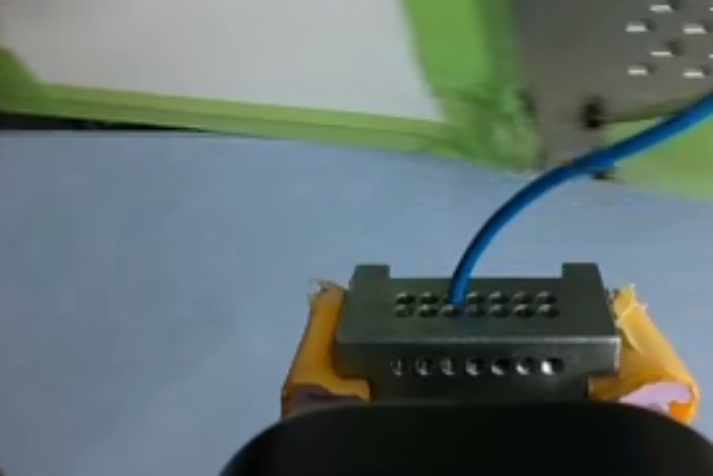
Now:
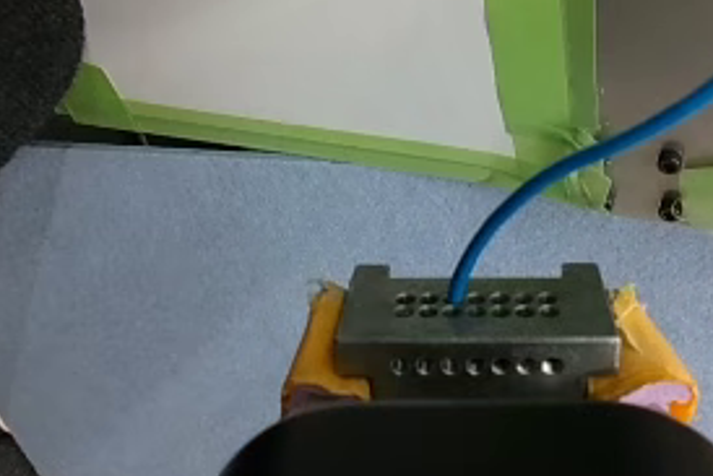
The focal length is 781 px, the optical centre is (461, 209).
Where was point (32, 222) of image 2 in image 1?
out of view
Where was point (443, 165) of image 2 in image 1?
[372, 134]
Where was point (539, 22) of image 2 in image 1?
out of view
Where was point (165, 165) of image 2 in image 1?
[91, 149]
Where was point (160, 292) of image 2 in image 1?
[101, 282]
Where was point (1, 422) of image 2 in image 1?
out of view
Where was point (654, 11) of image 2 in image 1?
out of view
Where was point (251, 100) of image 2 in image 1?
[170, 76]
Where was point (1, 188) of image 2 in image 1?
out of view
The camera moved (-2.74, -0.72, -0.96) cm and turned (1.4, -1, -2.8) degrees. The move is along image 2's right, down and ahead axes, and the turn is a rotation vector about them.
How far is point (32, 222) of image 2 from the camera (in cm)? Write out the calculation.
Same point in image 1: out of view, so can't triangulate
Estimated depth ≈ 52.1 cm
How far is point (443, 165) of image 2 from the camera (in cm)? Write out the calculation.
Same point in image 1: (372, 134)
Lens distortion: small
With the camera's turn undone = (372, 134) rotated by (-1.4, 1, 2.8) degrees = (389, 149)
Parallax in x = 389 − 443 = -54 px
Pixels from centre = 389 − 461 = -72 px
Depth = (focal length × move right − pixels from centre × move ahead) ÷ parallax = (781 × (-2.74) − (-72) × (-0.96)) ÷ (-54) = (-2139.94 − 69.12) ÷ (-54) = -2209.06 ÷ (-54) = 40.9 cm
